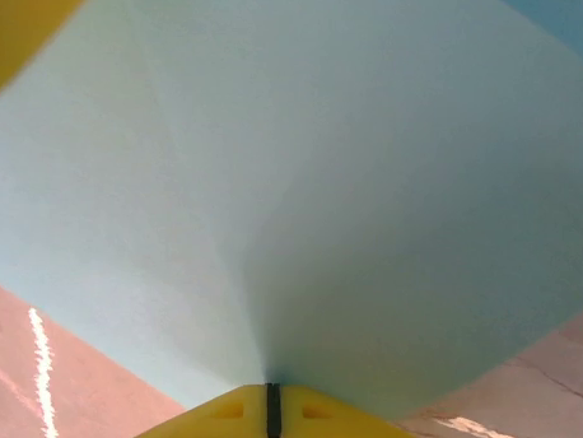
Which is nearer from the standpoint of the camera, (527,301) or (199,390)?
(527,301)

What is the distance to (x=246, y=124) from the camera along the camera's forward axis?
7.3 centimetres

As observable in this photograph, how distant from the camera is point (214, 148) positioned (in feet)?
0.25

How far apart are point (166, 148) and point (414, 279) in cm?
4.4

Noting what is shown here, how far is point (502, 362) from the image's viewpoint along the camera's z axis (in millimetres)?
76

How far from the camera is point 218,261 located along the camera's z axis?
0.09 metres

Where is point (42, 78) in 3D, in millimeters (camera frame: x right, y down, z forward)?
(-42, -24, 82)

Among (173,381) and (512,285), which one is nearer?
(512,285)

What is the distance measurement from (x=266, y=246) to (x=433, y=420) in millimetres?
41

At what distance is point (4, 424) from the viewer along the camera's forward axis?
0.475 feet

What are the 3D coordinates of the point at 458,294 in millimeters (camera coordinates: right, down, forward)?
(24, 11, 73)

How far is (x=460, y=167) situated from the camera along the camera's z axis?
0.07 metres

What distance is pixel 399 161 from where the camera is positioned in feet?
0.22

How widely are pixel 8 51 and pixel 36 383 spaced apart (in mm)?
113

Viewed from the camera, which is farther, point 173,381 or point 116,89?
point 173,381

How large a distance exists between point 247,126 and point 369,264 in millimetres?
27

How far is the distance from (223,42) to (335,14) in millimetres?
16

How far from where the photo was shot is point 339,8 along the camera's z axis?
61 mm

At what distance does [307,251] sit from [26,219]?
0.06m

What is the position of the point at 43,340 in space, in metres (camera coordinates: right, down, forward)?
(-0.060, 0.029, 0.117)

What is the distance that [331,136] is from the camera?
6.9cm
